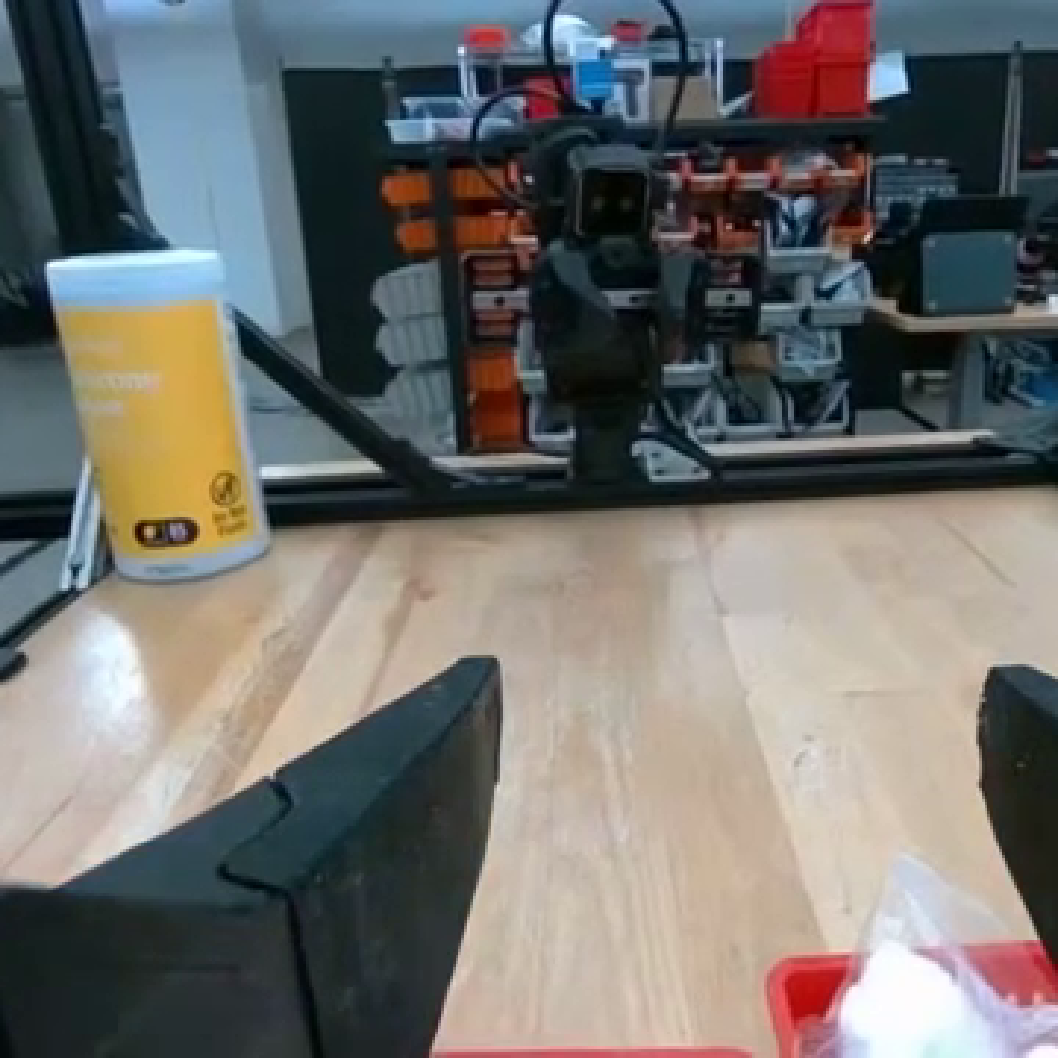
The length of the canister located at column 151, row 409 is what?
18.7 centimeters.
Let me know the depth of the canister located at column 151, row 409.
53.5 centimeters.
